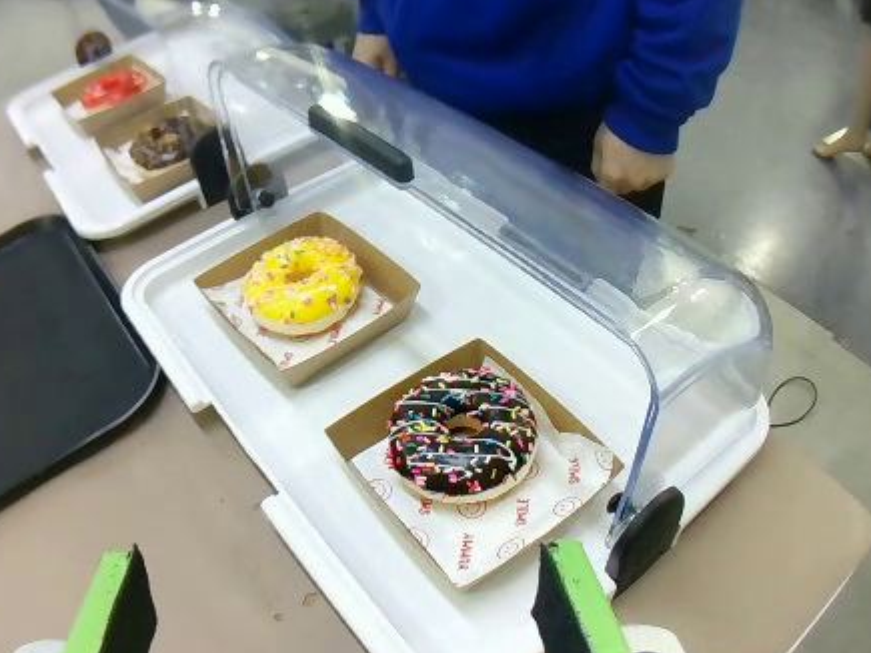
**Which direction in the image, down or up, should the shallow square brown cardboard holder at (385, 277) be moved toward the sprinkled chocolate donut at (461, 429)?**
Down

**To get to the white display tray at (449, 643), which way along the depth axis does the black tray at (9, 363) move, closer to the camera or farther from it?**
Closer

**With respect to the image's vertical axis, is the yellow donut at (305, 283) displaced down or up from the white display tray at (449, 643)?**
Up

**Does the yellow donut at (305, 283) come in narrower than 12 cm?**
Yes

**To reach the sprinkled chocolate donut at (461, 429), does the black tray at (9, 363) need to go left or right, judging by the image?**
Right

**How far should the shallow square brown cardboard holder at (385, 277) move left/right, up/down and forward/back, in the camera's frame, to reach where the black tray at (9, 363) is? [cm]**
33.4 cm left; 7.0 cm down; 1.8 cm forward

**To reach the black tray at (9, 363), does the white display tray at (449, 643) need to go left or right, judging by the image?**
Left

